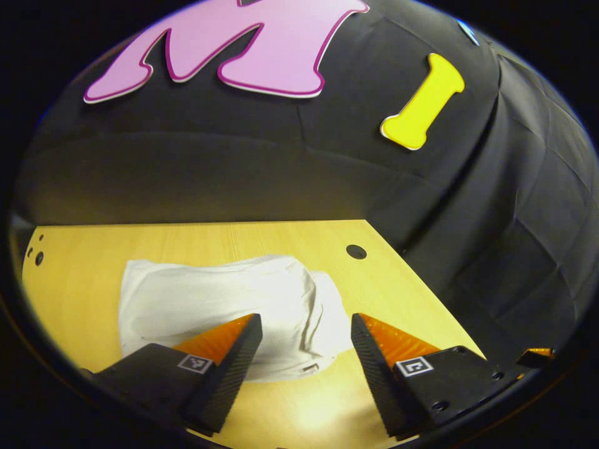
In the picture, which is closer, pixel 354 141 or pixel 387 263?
pixel 354 141

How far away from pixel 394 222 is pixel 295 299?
1.484 feet

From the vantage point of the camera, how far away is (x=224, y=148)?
23.4cm

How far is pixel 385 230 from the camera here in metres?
0.59

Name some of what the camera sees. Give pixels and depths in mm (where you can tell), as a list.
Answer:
- wooden table (92, 249)
- trousers (223, 305): 227 mm

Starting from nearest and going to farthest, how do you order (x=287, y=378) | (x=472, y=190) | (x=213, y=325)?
(x=287, y=378), (x=213, y=325), (x=472, y=190)

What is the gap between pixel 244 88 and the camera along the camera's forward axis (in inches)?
6.69

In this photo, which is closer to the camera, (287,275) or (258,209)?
(287,275)

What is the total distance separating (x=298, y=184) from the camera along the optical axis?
1.103 feet

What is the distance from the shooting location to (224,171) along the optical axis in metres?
0.27

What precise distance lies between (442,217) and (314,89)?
0.59 metres

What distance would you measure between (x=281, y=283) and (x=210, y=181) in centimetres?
20.2

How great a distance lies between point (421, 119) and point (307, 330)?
437 millimetres

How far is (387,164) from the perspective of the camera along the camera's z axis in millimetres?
355

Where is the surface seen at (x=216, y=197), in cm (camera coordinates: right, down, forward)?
(-13.7, -5.1, 30.6)

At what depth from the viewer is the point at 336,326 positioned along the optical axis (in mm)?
223

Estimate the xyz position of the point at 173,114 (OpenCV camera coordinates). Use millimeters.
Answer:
(-151, -147, 165)

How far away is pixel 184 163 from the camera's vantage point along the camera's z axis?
22.9cm
